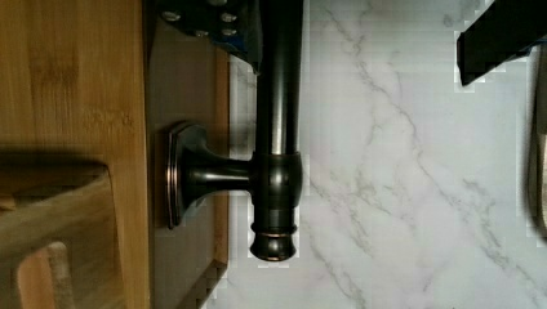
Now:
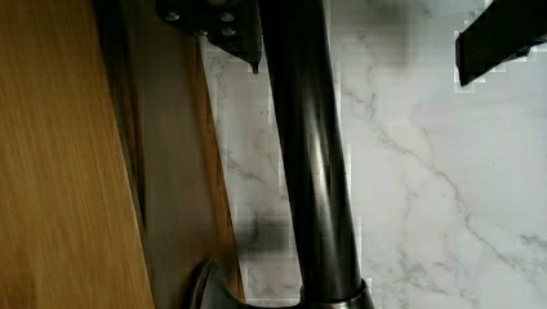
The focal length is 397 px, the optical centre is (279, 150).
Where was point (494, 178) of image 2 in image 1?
[449, 125]
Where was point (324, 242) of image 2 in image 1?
[274, 113]
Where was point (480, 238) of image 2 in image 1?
[427, 174]
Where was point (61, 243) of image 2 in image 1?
[97, 45]
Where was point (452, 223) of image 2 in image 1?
[405, 156]
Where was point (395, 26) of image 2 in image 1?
out of view
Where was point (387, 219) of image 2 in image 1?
[353, 142]
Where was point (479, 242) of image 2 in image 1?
[425, 177]
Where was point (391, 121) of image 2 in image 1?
[372, 62]
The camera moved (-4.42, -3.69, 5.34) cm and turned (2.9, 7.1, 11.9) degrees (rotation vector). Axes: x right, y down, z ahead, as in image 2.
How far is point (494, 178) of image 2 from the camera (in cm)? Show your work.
Match in image 1: (449, 125)
Lens distortion: small
With the camera's turn undone = (449, 125) rotated by (-2.9, -7.1, -11.9) degrees = (387, 118)
Parallax in x = 387 - 494 = -107 px
Pixels from centre = 387 - 279 = 108 px
Depth = (focal length × move right - pixels from centre × move ahead) / parallax = (397 × (-4.42) - 108 × 5.34) / (-107) = (-1754.74 - 576.72) / (-107) = -2331.46 / (-107) = 21.8 cm
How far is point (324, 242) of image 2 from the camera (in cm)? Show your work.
Match in image 1: (274, 113)
Lens distortion: small
With the camera's turn undone = (274, 113) rotated by (-2.9, -7.1, -11.9) degrees = (219, 140)
Parallax in x = 219 - 324 = -105 px
Pixels from centre = 219 - 279 = -60 px
Depth = (focal length × move right - pixels from centre × move ahead) / parallax = (397 × (-4.42) - (-60) × 5.34) / (-105) = (-1754.74 - (-320.4)) / (-105) = -1434.34 / (-105) = 13.7 cm
